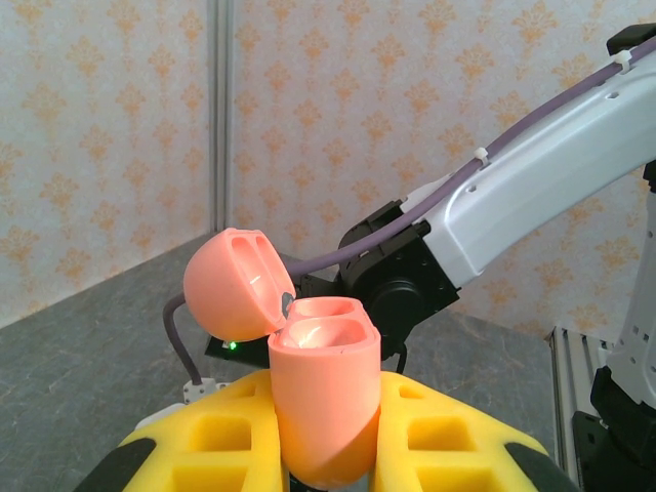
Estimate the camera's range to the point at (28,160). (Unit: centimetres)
55.0 cm
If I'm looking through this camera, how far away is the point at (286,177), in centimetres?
84.4 cm
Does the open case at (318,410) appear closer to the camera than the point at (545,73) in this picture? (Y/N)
Y
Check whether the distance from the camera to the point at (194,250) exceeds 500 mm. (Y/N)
Y
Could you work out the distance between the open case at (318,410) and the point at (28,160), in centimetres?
64.8 cm
